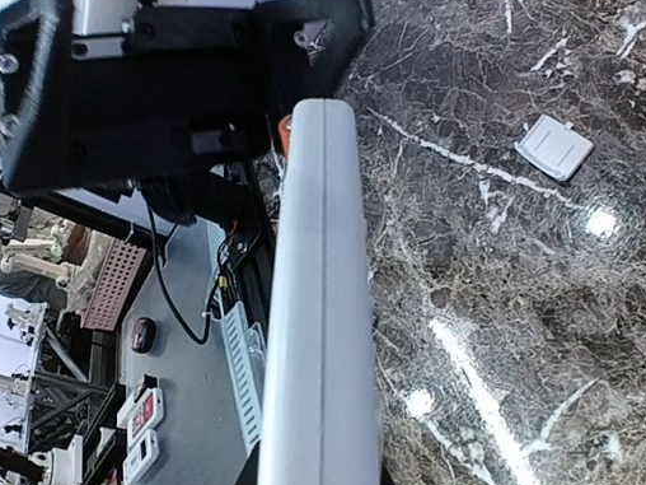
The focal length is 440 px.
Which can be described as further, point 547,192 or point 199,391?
point 199,391

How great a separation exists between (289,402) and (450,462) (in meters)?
0.233

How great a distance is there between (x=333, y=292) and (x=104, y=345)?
382.8 cm

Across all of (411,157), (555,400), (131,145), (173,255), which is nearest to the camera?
(131,145)

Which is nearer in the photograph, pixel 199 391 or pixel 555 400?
pixel 555 400

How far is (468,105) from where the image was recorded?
0.335m

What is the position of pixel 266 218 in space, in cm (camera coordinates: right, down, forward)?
(-7.0, -3.0, 53.9)

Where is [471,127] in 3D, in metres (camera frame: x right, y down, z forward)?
(0.118, -0.091, 0.326)

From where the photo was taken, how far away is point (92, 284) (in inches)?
35.06

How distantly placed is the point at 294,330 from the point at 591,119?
270mm

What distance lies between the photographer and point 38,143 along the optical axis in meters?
0.104

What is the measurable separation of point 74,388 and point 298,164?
3678 mm

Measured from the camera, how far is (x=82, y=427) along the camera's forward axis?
9.716ft

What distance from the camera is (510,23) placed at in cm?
32.2

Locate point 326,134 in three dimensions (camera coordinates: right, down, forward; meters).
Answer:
(0.001, -0.024, 0.096)

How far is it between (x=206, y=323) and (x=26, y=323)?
364.8 centimetres

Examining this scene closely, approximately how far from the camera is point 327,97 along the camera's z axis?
14.5cm

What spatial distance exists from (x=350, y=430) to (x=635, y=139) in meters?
0.259

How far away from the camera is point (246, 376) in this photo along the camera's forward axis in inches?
17.62

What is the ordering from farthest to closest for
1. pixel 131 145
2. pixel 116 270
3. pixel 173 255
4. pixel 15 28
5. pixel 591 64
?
pixel 116 270 → pixel 173 255 → pixel 591 64 → pixel 131 145 → pixel 15 28

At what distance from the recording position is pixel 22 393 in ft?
8.315

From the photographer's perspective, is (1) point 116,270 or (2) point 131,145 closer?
(2) point 131,145

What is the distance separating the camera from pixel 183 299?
2.181 feet
